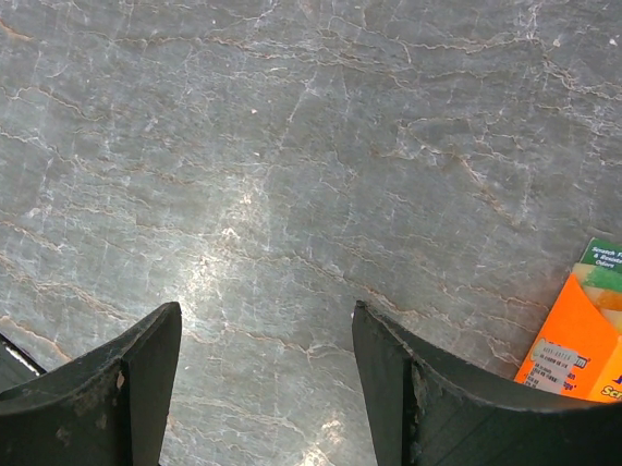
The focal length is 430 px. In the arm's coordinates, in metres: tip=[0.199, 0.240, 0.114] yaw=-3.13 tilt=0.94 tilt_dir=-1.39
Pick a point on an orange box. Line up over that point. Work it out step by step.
Orange box: at (574, 356)
Where the gripper would land: (304, 298)
Error right in the picture: about 0.121 m
Error up in the picture: about -0.021 m
Picture right, in the arm's axes = (cos(yaw), sin(yaw)) = (cos(-3.13), sin(-3.13)) = (-1.000, -0.012)
Picture up, in the arm's axes = (-sin(yaw), cos(yaw)) = (0.012, -1.000)
Move = error right * picture right + error up * picture up = 0.121 * (-1.000, -0.012) + (-0.021) * (0.012, -1.000) = (-0.121, 0.020) m
Goal = tip + move = (0.199, 0.240) + (-0.121, 0.020) = (0.078, 0.260) m
Length of the move = sqrt((-0.121)^2 + 0.020^2) = 0.123 m
Lined up to begin with (within 0.02 m)? 0.123 >= 0.02, so no
